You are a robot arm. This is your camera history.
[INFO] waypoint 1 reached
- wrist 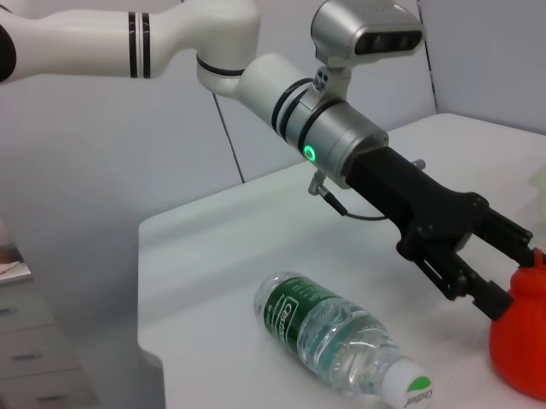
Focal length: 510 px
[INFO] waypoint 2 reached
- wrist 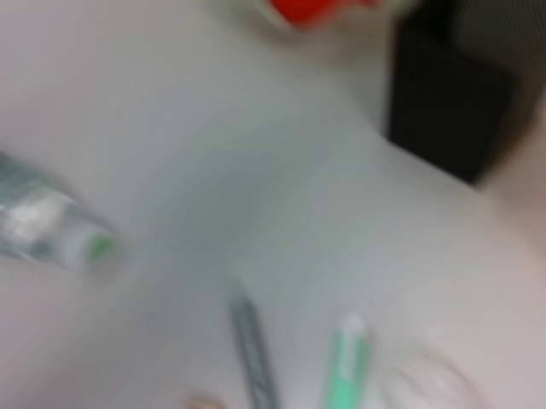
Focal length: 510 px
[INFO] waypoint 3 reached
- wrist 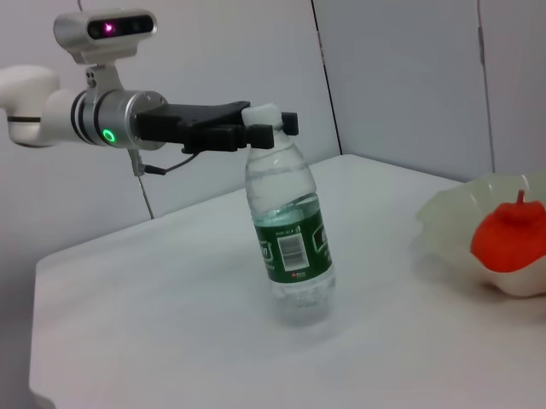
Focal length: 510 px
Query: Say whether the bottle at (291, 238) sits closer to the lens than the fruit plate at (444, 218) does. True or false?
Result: true
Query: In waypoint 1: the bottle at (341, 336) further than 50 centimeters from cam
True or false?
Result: false
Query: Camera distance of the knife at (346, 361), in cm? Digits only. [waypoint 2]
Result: 29.2
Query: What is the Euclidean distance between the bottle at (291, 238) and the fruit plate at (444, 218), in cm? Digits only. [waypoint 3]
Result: 20.4
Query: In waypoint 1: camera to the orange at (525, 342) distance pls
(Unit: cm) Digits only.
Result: 33.2
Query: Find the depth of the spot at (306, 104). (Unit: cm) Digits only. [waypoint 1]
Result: 43.2
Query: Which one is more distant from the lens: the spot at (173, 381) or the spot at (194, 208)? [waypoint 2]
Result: spot at (194, 208)
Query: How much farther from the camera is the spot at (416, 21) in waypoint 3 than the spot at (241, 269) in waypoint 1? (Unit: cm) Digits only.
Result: 11.0
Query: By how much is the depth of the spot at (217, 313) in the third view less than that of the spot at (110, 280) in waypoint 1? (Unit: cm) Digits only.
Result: 38.0
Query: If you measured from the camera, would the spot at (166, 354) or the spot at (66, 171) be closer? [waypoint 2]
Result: spot at (166, 354)
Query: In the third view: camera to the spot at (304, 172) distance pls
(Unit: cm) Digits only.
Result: 44.8
